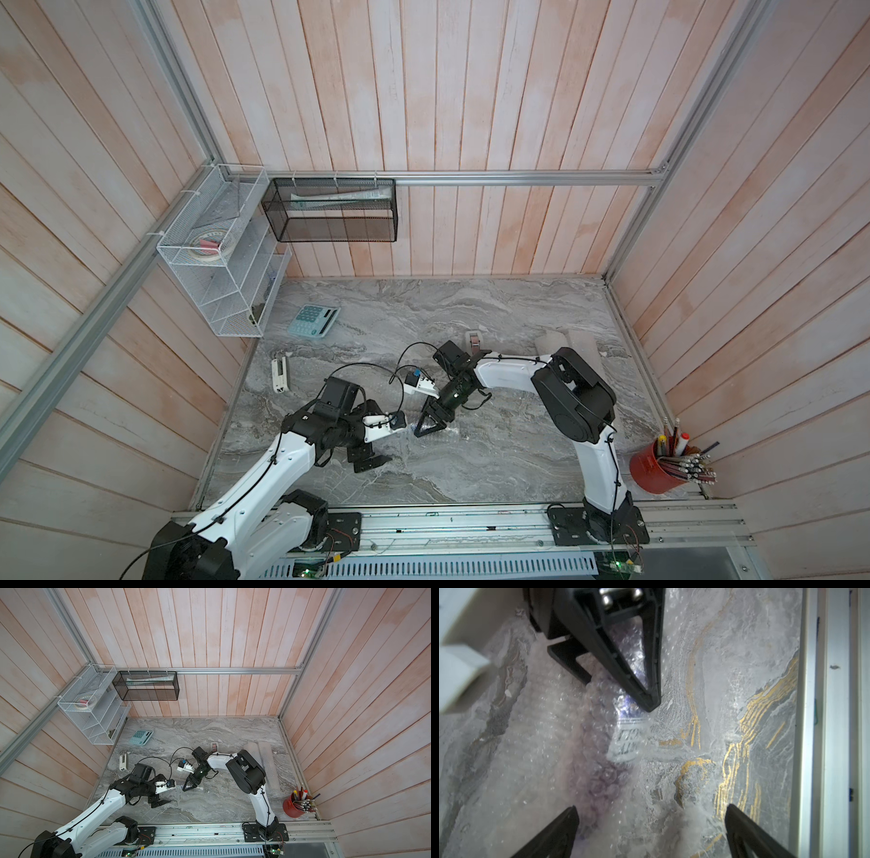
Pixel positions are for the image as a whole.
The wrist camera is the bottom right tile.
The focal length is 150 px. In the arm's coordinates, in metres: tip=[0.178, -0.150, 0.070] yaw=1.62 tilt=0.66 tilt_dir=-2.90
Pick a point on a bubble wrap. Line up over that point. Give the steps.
Bubble wrap: pixel (550, 751)
Going straight down, the gripper lands at: (659, 790)
Offset right in the picture ≈ -0.124 m
Offset up in the picture ≈ 0.037 m
Picture right, in the arm's axes = (cos(yaw), sin(yaw)) = (cos(1.62), sin(1.62)) = (-0.049, 0.999)
Picture up, in the arm's axes = (-sin(yaw), cos(yaw)) = (-0.999, -0.049)
Move = offset right × picture right + offset up × picture up = -0.124 × (-0.049, 0.999) + 0.037 × (-0.999, -0.049) = (-0.031, -0.126) m
Target = tip + move = (0.178, -0.150) + (-0.031, -0.126) = (0.147, -0.276) m
Length of the move = √((-0.031)² + (-0.126)²) = 0.130 m
Lined up before moving (within 0.02 m)? 0.130 ≥ 0.02, so no
